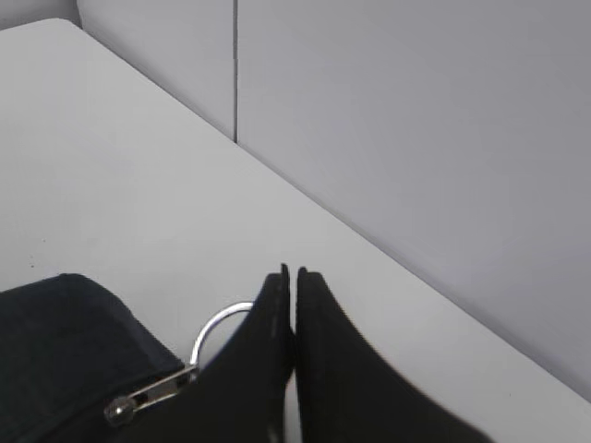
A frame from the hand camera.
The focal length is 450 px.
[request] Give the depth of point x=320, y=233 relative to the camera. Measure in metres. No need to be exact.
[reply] The depth of point x=320, y=233 is 0.41 m.
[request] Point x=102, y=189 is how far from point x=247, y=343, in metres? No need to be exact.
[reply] Point x=247, y=343 and point x=102, y=189 are 0.39 m apart.
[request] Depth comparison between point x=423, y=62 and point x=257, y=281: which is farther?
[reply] In terms of distance to the camera, between point x=423, y=62 and point x=257, y=281 the larger belongs to point x=257, y=281.
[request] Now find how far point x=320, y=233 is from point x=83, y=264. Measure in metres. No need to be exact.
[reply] The direct distance between point x=83, y=264 and point x=320, y=233 works out to 0.20 m.
